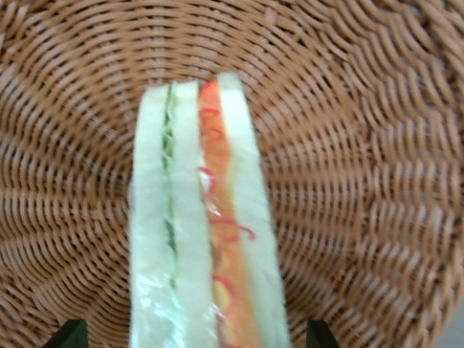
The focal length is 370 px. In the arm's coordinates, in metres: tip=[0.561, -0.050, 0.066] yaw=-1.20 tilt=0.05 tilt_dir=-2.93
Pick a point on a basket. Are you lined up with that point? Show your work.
Basket: at (369, 164)
Spot straight below the gripper: (206, 279)
Gap right in the image ≈ 0.090 m
Gap up in the image ≈ 0.065 m
Image right, in the arm's axes = (cos(yaw), sin(yaw)) = (cos(-1.20), sin(-1.20)) = (0.362, -0.932)
Image up, in the arm's axes = (-sin(yaw), cos(yaw)) = (0.932, 0.362)
Move = gap right * image right + gap up * image up = 0.090 * (0.362, -0.932) + 0.065 * (0.932, 0.362) = (0.093, -0.060) m
Goal = tip + move = (0.561, -0.050) + (0.093, -0.060) = (0.654, -0.110) m
Length of the move = sqrt(0.093^2 + (-0.060)^2) = 0.111 m
Lined up (within 0.02 m)? 0.111 >= 0.02, so no
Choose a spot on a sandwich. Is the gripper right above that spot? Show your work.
Sandwich: at (205, 260)
Spot straight below the gripper: (206, 279)
Gap right in the image ≈ 0.006 m
Gap up in the image ≈ 0.043 m
Image right, in the arm's axes = (cos(yaw), sin(yaw)) = (cos(-1.20), sin(-1.20)) = (0.362, -0.932)
Image up, in the arm's axes = (-sin(yaw), cos(yaw)) = (0.932, 0.362)
Move = gap right * image right + gap up * image up = 0.006 * (0.362, -0.932) + 0.043 * (0.932, 0.362) = (0.042, 0.010) m
Goal = tip + move = (0.561, -0.050) + (0.042, 0.010) = (0.603, -0.040) m
Length of the move = sqrt(0.042^2 + 0.010^2) = 0.043 m
Lined up (within 0.02 m)? 0.043 >= 0.02, so no
